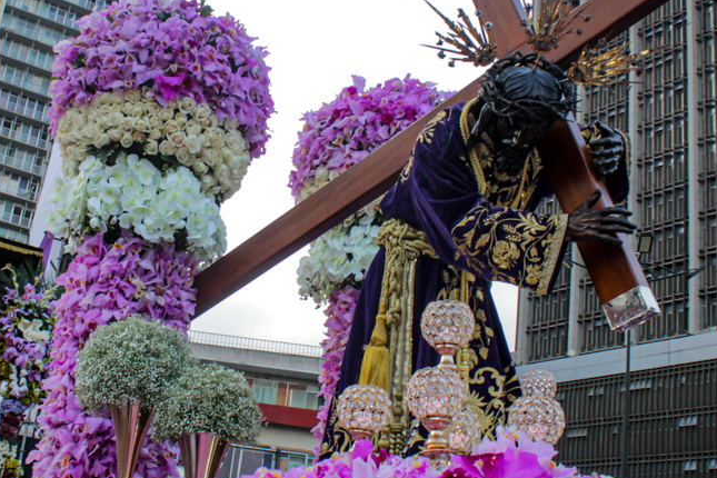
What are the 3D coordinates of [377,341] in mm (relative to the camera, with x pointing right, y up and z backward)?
(70, -406, -3734)

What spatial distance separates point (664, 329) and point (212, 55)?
3805 centimetres

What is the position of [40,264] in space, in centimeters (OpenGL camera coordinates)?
(-302, -24, -863)

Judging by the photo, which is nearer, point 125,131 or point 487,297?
point 487,297

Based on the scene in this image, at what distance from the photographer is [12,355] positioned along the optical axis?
785 centimetres

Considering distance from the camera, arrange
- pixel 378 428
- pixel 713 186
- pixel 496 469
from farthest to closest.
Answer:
pixel 713 186, pixel 378 428, pixel 496 469

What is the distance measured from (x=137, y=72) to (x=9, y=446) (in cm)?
510

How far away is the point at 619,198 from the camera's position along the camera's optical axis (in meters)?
4.18

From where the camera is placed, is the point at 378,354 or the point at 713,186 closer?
the point at 378,354

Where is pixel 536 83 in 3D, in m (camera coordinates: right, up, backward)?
(0.67, 0.59, -3.60)

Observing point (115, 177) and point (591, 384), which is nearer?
point (115, 177)

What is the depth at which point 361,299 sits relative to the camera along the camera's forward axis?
13.3 ft

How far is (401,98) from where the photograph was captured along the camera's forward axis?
5.85 m

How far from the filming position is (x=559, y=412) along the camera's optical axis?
3.20m

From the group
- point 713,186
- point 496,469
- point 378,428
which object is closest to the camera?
point 496,469

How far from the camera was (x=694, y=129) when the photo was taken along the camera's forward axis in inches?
1669

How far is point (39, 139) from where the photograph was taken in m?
42.4

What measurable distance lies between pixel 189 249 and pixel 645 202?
135ft

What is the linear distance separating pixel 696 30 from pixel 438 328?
4404 cm

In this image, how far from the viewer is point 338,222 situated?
17.4 feet

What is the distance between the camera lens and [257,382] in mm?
36789

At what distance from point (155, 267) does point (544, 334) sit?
42079mm

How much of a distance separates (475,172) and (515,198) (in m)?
0.21
